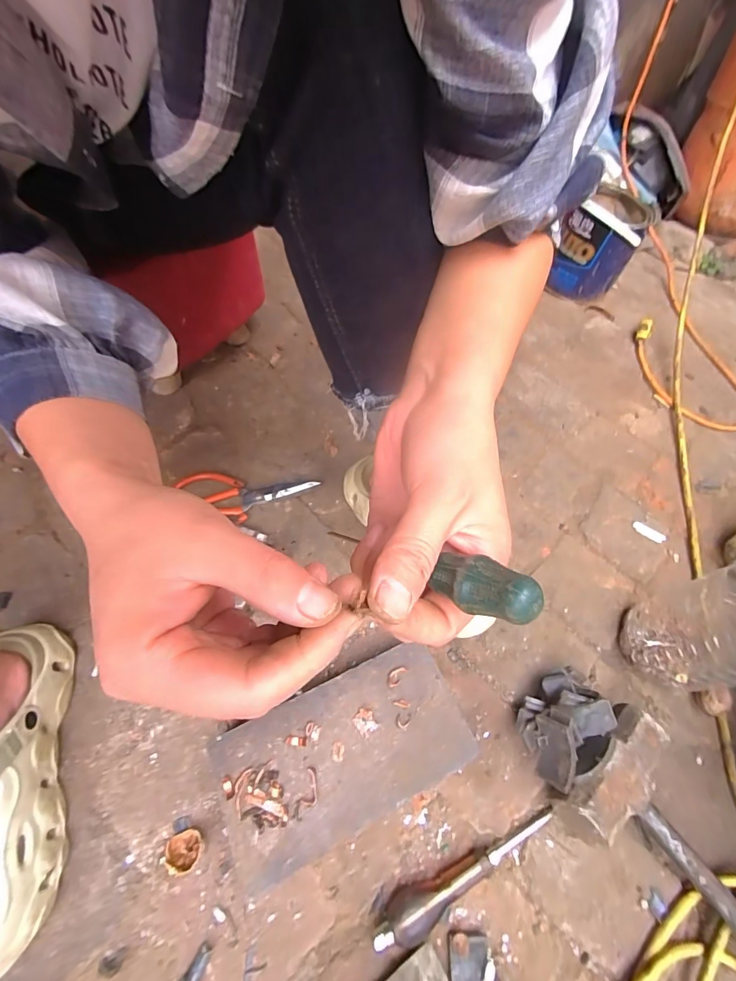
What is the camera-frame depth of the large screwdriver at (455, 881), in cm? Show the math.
Edges: (400, 949), (550, 805)
True size across the line of sight ≈ 18.3 cm
Apparent size = sqrt((550 - 400)^2 + (949 - 805)^2) = 208 px
Focal length ≈ 410 px
Distance = focal length * true size / apparent size = 410 * 18.3 / 208 = 36.1 cm
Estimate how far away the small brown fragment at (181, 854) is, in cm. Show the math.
Edges: (184, 829), (184, 875)
True size across the line of sight ≈ 4.0 cm
Apparent size = 875 - 829 = 46 px
Distance = focal length * true size / apparent size = 410 * 4.0 / 46 = 35.7 cm
